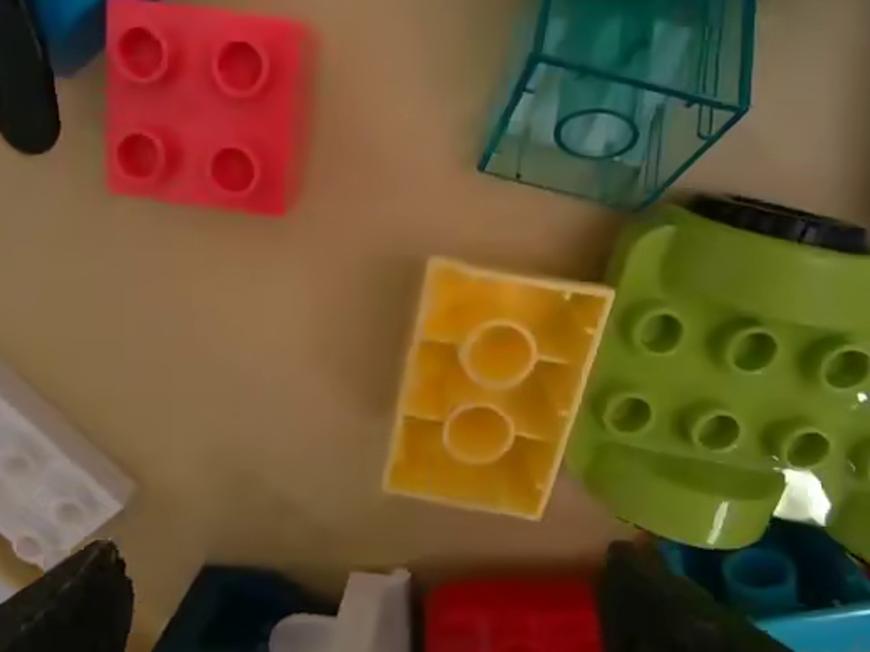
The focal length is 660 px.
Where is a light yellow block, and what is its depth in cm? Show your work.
Position in the image: (503, 344)
Edges: (404, 369), (576, 405)
Size in pixels = √((576 - 404)² + (405 - 369)²) = 176 px
Real size ≈ 3.1 cm
Distance from the camera = focal length · real size / size in pixels = 660 · 3.1 / 176 = 11.6 cm
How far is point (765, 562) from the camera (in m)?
0.135
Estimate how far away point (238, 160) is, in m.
0.111
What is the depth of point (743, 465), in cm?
11.9
